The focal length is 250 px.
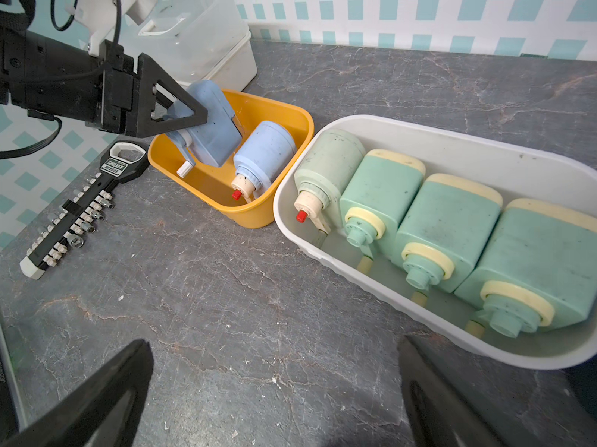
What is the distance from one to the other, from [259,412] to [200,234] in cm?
21.5

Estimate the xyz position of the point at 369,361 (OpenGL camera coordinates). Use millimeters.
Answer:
(63, -116, -239)

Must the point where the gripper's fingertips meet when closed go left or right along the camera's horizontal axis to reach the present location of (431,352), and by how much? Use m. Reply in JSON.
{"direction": "right", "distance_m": 0.053}

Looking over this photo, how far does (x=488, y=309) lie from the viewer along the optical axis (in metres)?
0.188

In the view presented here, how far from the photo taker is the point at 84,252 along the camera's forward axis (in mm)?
382

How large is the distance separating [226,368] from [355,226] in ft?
0.622

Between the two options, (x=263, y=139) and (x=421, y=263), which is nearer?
(x=421, y=263)

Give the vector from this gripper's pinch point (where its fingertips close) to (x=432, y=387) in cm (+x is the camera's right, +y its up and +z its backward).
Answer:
(4.9, 0.3, 1.6)

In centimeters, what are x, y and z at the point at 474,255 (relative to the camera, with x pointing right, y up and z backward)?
(12.0, -2.0, -18.9)

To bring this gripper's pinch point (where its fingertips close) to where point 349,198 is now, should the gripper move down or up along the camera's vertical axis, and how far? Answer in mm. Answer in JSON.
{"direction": "up", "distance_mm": 69}

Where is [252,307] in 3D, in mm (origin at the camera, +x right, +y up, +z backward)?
(-55, -89, -283)

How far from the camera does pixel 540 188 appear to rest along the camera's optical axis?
24.1 centimetres

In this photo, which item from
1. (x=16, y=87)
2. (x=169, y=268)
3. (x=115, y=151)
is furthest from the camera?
(x=115, y=151)

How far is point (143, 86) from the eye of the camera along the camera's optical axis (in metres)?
0.212

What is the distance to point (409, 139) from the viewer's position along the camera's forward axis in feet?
0.932

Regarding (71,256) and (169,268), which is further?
(71,256)

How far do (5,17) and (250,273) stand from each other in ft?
0.961

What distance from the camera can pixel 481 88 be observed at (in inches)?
14.30

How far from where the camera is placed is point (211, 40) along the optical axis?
402 mm

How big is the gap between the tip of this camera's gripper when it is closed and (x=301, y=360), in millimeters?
171

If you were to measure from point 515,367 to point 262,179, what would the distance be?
0.265 m

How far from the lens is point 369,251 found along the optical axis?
250 millimetres

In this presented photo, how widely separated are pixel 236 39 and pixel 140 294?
42.9 centimetres

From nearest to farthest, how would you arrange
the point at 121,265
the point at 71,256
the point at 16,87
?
the point at 16,87 → the point at 121,265 → the point at 71,256

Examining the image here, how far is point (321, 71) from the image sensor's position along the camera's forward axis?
466 millimetres

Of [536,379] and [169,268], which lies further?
[169,268]

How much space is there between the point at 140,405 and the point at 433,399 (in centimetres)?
9.8
